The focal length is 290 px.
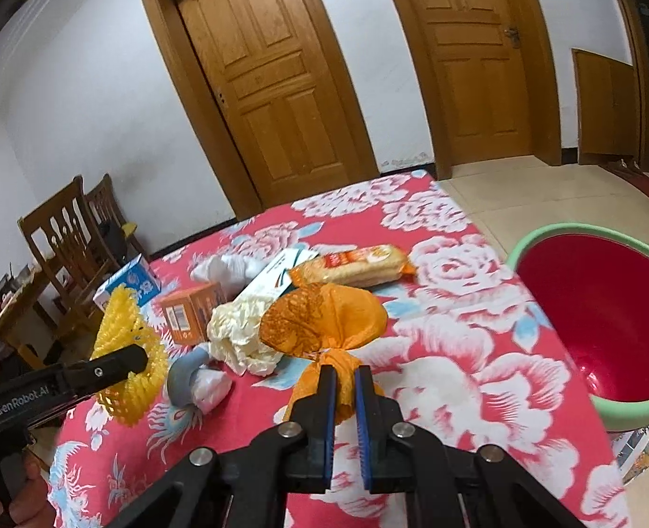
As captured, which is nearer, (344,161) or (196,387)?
(196,387)

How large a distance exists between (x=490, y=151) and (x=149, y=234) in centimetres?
263.8

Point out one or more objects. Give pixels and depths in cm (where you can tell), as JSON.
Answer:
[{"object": "orange mesh bag", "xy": [322, 322]}, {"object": "small orange cardboard box", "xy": [190, 315], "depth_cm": 22.7}, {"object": "glossy snack packet", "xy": [351, 268], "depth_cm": 22.9}, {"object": "flat white carton", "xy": [275, 275], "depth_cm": 27.6}, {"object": "whole red basin", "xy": [611, 322]}, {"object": "crumpled cream paper wad", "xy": [242, 332], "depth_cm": 19.5}]

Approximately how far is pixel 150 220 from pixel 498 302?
2345mm

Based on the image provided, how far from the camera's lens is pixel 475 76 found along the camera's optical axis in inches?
56.13

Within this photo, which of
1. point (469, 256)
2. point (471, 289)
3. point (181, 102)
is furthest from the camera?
point (181, 102)

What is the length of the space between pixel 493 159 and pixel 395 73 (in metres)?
0.97

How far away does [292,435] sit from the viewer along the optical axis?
0.07 meters

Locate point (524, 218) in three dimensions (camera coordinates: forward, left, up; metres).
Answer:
(1.126, -0.929, 0.245)

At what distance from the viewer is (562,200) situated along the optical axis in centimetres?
113.8

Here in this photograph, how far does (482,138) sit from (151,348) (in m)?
2.15

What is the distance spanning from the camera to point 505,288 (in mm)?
191

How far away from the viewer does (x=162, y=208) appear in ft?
6.24

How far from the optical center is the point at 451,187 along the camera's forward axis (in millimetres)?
1561

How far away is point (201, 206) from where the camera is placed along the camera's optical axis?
1899mm

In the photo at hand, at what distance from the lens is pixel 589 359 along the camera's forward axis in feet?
0.97

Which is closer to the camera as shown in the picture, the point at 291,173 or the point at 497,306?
the point at 497,306

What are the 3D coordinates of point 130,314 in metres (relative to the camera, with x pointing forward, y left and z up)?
(0.159, 0.129, -0.029)
